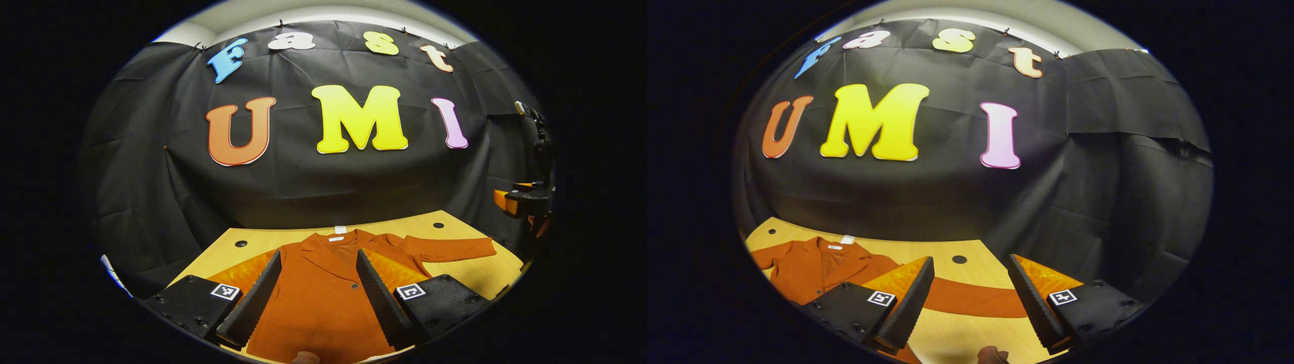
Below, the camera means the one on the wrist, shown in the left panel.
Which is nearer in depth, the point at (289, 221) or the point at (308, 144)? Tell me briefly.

the point at (308, 144)

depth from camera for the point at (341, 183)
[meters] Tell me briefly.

Its depth is about 0.576 m.

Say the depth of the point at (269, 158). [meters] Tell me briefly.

0.551 m, roughly.

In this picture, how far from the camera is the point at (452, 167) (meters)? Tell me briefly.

The depth is 0.569 m.

